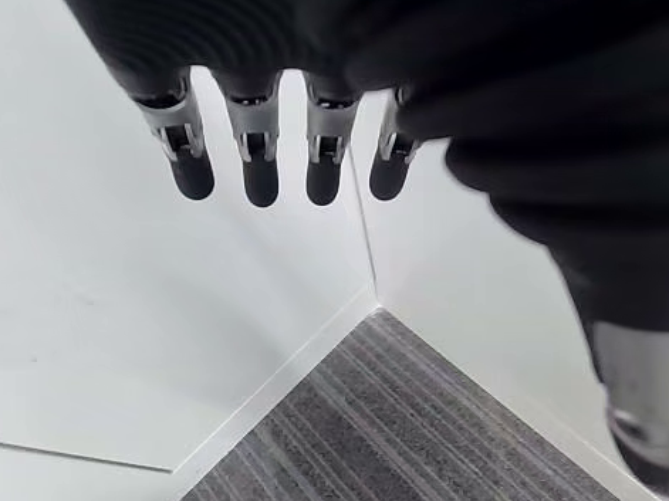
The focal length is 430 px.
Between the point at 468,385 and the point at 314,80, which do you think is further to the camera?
the point at 468,385

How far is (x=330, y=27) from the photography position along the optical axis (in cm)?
6.4

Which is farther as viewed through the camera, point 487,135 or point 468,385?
point 468,385

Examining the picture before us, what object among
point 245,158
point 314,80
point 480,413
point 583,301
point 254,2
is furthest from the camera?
point 480,413

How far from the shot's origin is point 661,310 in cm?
7.7

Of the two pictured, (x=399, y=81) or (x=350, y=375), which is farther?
(x=350, y=375)

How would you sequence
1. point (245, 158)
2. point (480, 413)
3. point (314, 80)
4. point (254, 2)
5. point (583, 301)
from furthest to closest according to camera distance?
point (480, 413), point (245, 158), point (314, 80), point (583, 301), point (254, 2)

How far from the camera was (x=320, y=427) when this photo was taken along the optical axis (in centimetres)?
63.9

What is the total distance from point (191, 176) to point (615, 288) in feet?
0.379

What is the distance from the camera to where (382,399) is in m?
0.634

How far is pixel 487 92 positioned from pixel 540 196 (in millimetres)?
19

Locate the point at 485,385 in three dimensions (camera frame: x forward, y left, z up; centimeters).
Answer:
(58.8, -20.5, -18.3)

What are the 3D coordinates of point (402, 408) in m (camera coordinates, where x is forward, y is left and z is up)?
(0.623, -0.098, -0.227)

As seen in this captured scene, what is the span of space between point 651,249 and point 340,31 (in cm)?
5.8

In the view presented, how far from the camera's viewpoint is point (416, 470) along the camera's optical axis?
0.585 m

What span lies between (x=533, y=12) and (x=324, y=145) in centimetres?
10.8

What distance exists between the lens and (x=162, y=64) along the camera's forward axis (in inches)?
3.02

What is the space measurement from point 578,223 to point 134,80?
0.272 ft

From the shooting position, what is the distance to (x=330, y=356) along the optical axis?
679 millimetres

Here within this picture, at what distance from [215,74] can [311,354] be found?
0.571m

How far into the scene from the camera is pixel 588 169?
61 millimetres

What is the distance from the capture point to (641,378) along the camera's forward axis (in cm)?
8.6

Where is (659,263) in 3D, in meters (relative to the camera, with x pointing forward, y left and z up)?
(0.069, -0.052, -0.002)
